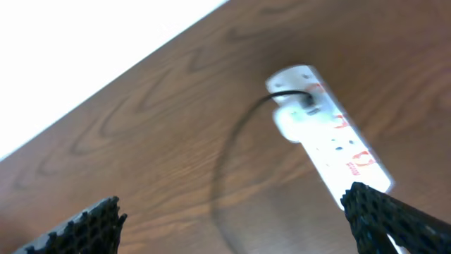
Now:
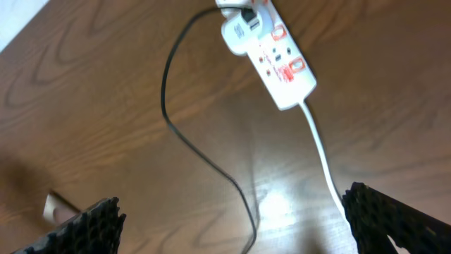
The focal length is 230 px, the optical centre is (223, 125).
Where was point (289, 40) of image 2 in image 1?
[351, 131]
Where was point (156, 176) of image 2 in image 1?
out of view
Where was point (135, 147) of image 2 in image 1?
[156, 237]
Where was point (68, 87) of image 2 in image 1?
[103, 159]
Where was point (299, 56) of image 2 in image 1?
[364, 150]
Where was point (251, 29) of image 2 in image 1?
[308, 115]
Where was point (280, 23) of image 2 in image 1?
[338, 113]
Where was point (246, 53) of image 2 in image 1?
[299, 141]
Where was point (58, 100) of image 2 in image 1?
[88, 172]
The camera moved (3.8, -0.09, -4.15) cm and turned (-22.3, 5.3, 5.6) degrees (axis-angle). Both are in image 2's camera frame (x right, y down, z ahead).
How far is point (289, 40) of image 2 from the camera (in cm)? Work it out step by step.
Same point in image 1: (351, 131)
Lens distortion: small
Without the rotation = (351, 131) rotated by (22.3, -5.3, -5.6) degrees = (328, 27)
Disparity in x = 328 - 289 = 39 px
Pixels from centre = 328 - 223 = 105 px
Depth = (focal length × move right - pixels from centre × move ahead) / disparity = (230 × 3.8 - 105 × (-4.15)) / 39 = (874 - (-435.75)) / 39 = 1309.75 / 39 = 33.6 cm
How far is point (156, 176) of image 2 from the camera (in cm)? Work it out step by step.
Same point in image 1: out of view, so can't triangulate
Depth by eye ≈ 46.0 cm
